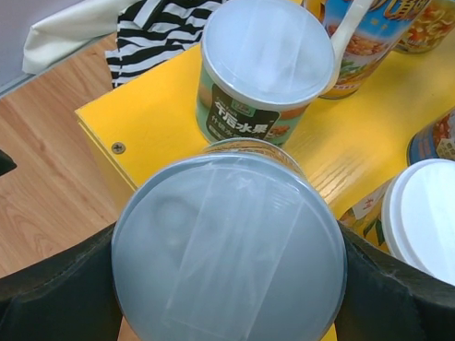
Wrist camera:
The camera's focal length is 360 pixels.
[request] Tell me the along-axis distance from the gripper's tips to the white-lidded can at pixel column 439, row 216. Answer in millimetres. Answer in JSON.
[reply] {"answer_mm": 7}
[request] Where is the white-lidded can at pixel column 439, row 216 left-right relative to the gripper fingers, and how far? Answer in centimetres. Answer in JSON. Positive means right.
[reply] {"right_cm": 9.0}
